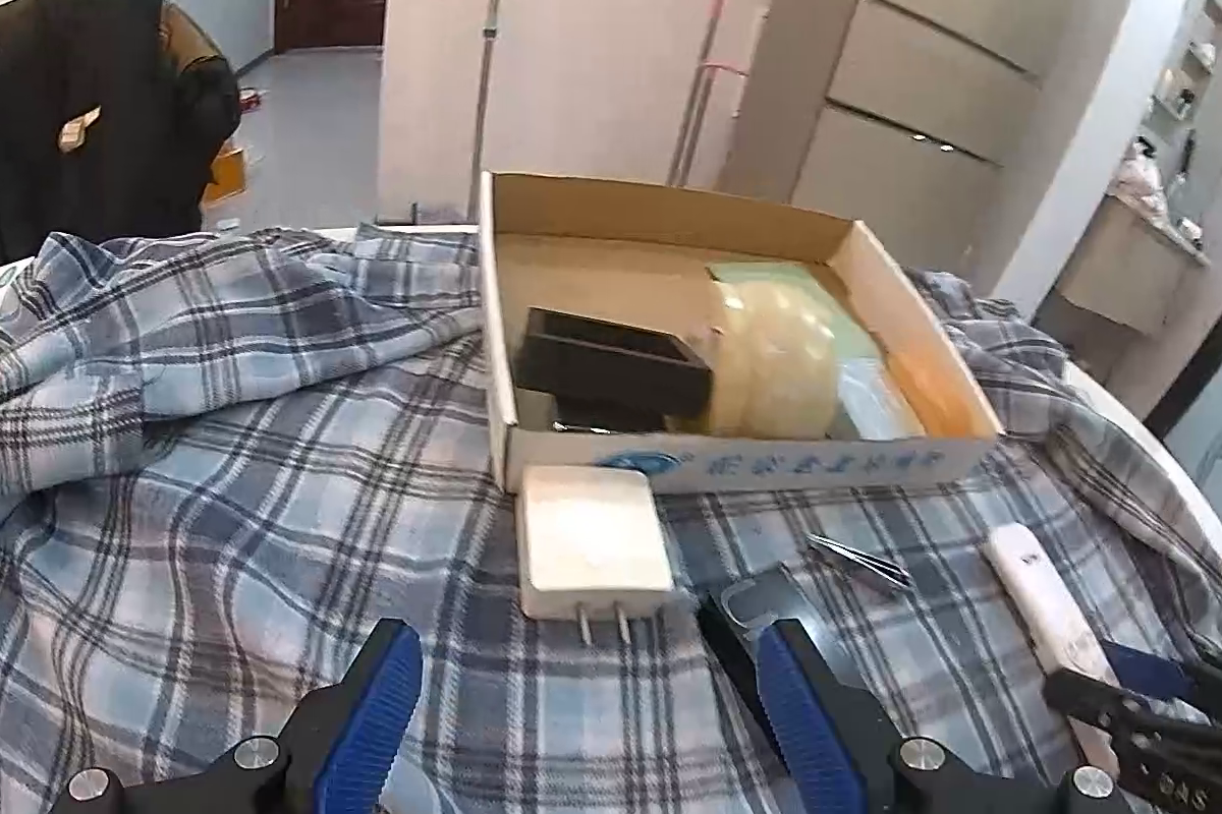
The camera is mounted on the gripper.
**Measure the width of the white charger located at <593, 557> from the image. Tell me briefly.**
Best guess: 4.8 cm.

**Guess how far the white charger located at <593, 557> is from the lens. Tell me briefly.**
Maybe 19.4 cm.

